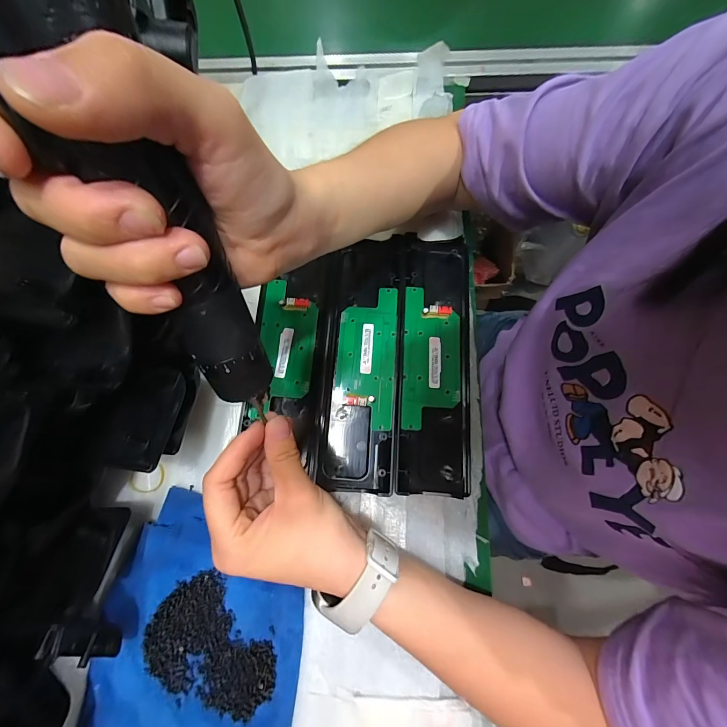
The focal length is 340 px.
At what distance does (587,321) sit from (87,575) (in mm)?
393

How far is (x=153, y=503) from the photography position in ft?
1.013

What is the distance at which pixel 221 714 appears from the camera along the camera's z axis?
0.264 meters

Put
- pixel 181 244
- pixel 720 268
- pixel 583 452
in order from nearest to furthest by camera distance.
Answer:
1. pixel 181 244
2. pixel 720 268
3. pixel 583 452

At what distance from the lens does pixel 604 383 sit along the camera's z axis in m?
0.238

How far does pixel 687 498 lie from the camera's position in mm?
190

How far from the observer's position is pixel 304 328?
1.088ft

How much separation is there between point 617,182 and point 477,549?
11.75 inches

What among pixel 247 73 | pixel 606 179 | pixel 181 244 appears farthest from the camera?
pixel 247 73

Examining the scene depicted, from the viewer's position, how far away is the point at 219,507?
0.194 metres

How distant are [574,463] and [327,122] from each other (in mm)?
430

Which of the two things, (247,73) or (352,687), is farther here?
(247,73)

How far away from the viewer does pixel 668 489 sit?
19.9 cm

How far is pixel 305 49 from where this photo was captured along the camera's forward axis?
3.758ft

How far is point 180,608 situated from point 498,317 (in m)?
0.544

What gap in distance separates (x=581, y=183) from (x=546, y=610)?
1.180m

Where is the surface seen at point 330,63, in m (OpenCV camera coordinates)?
(-0.042, -0.379, 0.427)

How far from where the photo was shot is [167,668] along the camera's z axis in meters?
0.272

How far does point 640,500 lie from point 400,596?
16.3 centimetres

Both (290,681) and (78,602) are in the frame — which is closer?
(78,602)

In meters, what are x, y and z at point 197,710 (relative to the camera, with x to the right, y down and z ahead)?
(-0.130, 0.273, 0.265)

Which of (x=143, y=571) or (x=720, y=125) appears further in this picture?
(x=143, y=571)

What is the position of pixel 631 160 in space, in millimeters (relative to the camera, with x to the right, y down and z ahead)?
(161, -122, 203)
